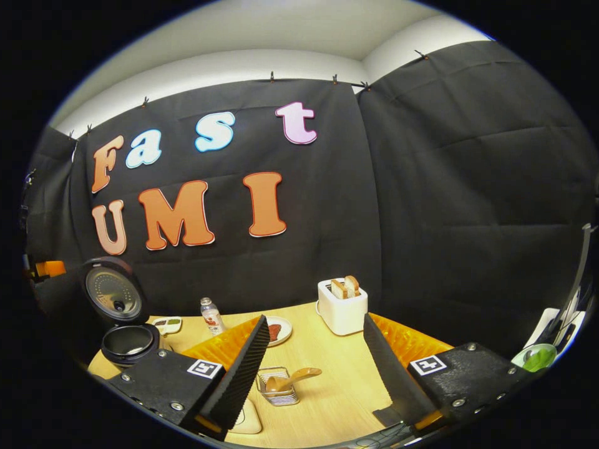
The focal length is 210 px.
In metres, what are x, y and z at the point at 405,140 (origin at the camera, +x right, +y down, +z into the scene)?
(0.471, -0.438, 0.743)

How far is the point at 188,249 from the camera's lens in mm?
796

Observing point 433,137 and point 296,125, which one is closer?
point 433,137

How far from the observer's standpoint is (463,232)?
20.94 inches

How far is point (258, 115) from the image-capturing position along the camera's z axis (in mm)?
823

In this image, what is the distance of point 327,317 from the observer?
2.038 feet

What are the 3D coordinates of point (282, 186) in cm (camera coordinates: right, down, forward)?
(-7.4, -19.2, 86.7)

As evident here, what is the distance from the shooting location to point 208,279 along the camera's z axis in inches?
32.29

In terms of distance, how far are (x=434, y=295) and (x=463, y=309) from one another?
0.525 feet

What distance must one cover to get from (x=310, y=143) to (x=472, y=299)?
1.026m

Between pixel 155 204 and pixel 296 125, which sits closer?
pixel 155 204

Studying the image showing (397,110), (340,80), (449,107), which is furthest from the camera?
(340,80)

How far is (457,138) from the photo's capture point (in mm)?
496

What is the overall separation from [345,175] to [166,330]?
1.165 m

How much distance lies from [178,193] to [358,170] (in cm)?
85.6

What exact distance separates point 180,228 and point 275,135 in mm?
646

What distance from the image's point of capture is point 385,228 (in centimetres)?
92.0

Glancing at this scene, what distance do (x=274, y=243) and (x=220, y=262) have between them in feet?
0.865

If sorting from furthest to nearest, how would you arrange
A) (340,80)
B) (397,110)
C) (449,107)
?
1. (340,80)
2. (397,110)
3. (449,107)

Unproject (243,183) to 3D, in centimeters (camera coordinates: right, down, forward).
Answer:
(-24.7, -20.4, 83.2)

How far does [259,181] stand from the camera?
84.4 centimetres

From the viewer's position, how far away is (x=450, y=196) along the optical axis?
0.577 m

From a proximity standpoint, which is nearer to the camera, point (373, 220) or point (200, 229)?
point (200, 229)
